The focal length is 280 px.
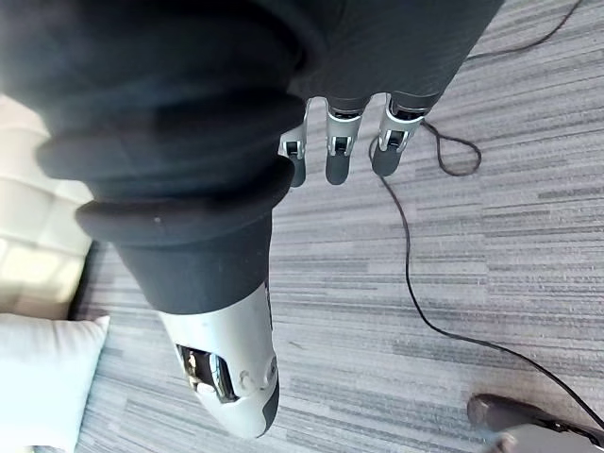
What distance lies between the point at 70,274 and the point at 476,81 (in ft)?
4.820

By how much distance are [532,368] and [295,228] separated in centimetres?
56.5

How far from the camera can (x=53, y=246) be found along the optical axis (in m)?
1.080

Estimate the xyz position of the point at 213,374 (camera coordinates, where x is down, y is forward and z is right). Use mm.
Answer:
(32, 68, -19)

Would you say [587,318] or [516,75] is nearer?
[587,318]

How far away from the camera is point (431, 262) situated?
595 millimetres

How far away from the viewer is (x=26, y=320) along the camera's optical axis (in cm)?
96.6

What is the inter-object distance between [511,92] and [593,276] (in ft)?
1.302

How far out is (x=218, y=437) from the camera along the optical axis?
717 millimetres

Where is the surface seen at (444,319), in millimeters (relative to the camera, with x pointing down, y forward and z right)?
(160, 559, 294)

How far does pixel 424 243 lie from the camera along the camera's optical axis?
61.0 cm

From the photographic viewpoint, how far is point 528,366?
483 millimetres

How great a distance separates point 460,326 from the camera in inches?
21.40

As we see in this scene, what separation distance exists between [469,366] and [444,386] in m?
0.059

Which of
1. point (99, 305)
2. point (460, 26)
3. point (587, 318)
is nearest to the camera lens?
point (460, 26)

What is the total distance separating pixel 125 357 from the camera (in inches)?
39.39

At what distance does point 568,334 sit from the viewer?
0.470m

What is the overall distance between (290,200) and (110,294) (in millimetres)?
891

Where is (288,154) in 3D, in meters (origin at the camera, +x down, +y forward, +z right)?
(-0.044, 0.151, -0.003)

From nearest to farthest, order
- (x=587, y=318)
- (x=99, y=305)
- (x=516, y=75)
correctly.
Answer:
(x=587, y=318) < (x=516, y=75) < (x=99, y=305)

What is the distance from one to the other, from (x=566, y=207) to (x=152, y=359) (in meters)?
1.130
